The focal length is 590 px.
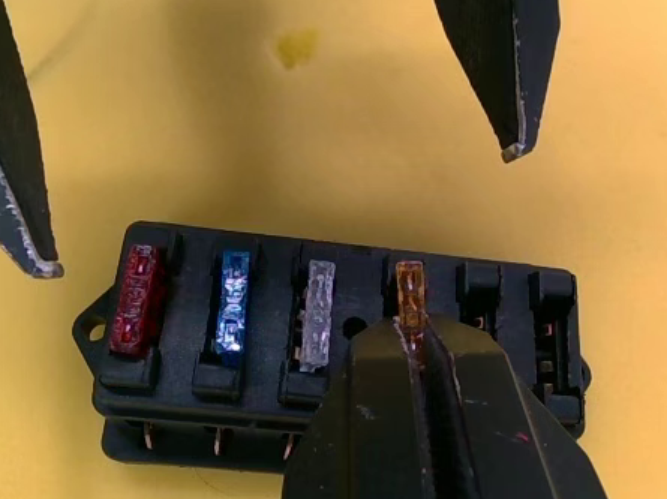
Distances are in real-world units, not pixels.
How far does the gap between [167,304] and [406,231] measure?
60 millimetres

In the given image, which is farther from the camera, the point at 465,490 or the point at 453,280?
the point at 453,280

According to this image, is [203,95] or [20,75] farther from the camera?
[203,95]

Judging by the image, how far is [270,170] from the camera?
0.148 meters

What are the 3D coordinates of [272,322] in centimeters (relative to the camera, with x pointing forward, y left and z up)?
(11.4, 1.2, -1.4)

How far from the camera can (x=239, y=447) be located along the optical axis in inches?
4.57

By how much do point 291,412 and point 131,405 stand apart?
29 millimetres

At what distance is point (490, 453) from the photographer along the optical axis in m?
0.061

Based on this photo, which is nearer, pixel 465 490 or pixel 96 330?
pixel 465 490

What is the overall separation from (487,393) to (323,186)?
8.7 centimetres

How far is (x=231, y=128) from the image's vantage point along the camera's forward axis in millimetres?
151

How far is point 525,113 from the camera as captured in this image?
3.72 inches

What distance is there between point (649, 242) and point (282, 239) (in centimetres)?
9.4

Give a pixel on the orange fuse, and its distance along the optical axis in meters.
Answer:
(408, 283), 0.107 meters

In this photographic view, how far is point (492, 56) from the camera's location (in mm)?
97

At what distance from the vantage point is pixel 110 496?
0.119 m

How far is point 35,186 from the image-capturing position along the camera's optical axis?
0.094 metres

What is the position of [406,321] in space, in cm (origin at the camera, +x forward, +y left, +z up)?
(10.0, -1.2, -1.2)
